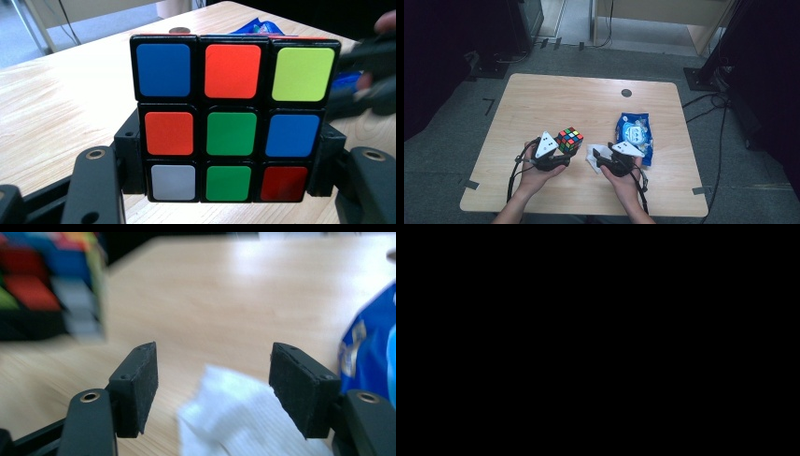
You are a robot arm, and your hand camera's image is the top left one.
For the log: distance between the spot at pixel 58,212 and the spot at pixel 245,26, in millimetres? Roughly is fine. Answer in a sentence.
I get 366mm.
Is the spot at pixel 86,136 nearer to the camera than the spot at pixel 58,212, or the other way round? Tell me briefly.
Should be the spot at pixel 58,212.
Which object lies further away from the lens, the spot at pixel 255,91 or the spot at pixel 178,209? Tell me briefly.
The spot at pixel 178,209, I'd say.
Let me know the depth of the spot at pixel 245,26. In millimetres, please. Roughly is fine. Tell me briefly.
Maybe 354mm.
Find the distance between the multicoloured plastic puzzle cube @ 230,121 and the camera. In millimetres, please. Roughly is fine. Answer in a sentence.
It's roughly 68mm from the lens.
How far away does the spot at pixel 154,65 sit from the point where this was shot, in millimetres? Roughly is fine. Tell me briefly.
Close to 63mm.
